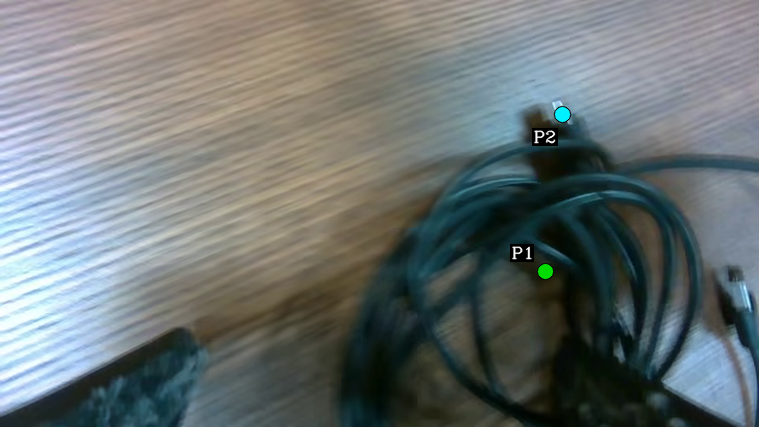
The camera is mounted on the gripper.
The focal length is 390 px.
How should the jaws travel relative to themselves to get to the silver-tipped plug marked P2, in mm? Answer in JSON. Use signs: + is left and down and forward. {"left_mm": -63, "down_mm": -45, "forward_mm": 61}
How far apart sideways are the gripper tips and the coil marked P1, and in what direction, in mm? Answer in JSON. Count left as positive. {"left_mm": -57}
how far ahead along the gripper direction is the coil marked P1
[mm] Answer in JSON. {"answer_mm": 38}
